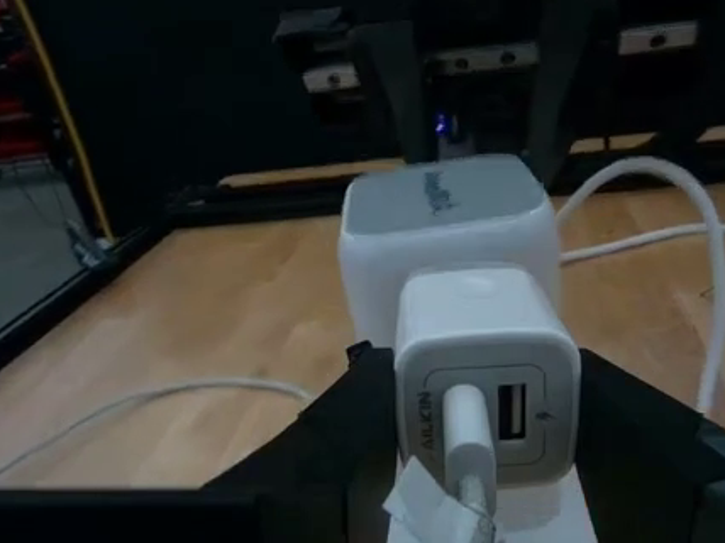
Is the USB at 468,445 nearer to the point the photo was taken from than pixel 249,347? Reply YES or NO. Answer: YES
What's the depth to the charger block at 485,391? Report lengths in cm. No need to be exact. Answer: I'd say 9 centimeters.
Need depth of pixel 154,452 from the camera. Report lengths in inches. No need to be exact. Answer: Approximately 12 inches.
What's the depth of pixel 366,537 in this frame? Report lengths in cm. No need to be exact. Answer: Close to 7 centimeters.
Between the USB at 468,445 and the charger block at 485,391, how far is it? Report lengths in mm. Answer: Looks like 11 millimeters.
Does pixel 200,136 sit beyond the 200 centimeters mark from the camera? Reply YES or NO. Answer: NO
